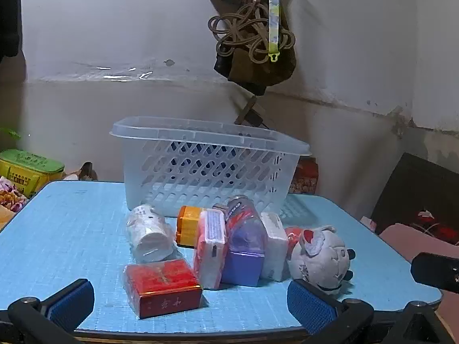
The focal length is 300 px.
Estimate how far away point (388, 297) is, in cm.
28.2
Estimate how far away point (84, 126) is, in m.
1.147
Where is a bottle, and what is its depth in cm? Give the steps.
Location: (240, 210)
Edges: (226, 225), (263, 225)
Size in the image = 263 - 226 = 37 px
True size ~ 3.7 cm
Distance from the camera = focal length * true size / size in the image = 300 * 3.7 / 37 = 30.0 cm
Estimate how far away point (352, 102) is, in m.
1.143
